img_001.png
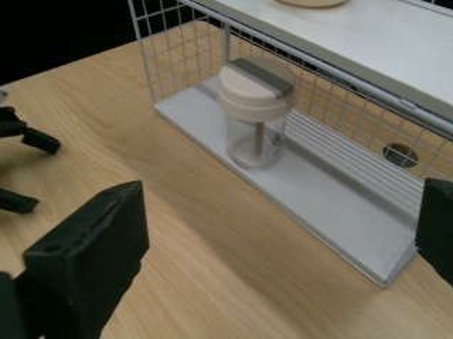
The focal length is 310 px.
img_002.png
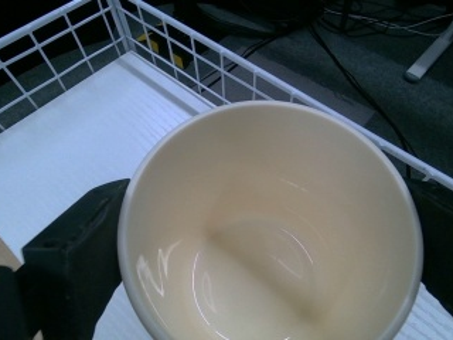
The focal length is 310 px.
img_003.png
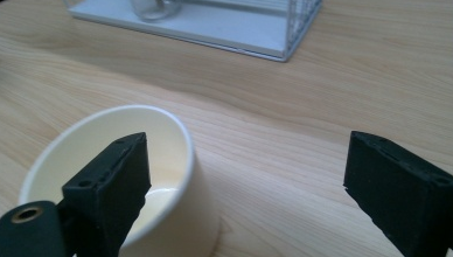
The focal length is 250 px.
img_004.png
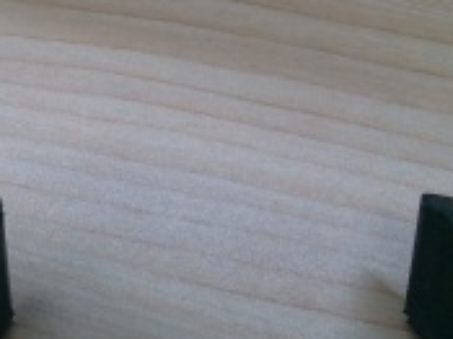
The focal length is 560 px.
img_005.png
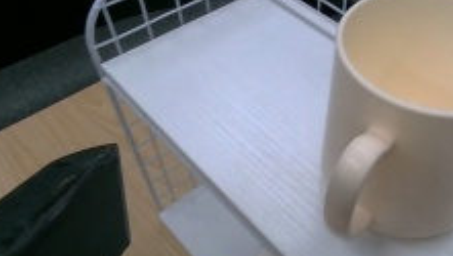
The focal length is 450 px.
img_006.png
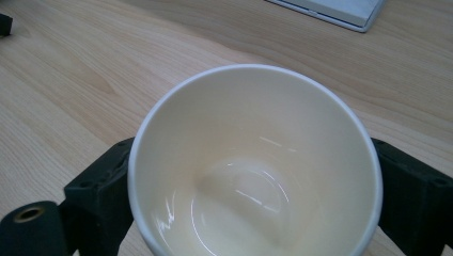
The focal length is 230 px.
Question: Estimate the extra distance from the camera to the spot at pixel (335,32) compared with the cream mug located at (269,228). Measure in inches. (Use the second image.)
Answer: 58.3 inches

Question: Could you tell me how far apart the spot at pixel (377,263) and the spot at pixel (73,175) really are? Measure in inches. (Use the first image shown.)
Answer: 14.6 inches

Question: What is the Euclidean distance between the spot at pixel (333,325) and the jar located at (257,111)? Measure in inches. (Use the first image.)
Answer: 8.4 inches

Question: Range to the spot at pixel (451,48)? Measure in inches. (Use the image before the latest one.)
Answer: 7.8 inches

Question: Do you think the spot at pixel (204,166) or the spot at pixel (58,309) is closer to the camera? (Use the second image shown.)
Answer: the spot at pixel (58,309)

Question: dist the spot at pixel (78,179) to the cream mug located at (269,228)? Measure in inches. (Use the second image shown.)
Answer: 5.2 inches

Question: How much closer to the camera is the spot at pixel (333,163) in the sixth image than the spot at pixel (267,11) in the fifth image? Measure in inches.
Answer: 10.0 inches

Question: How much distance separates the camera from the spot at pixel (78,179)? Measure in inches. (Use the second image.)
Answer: 7.7 inches

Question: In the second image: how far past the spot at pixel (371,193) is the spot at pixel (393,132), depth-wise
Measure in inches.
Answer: 46.0 inches

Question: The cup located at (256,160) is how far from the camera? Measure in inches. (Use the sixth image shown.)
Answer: 4.8 inches

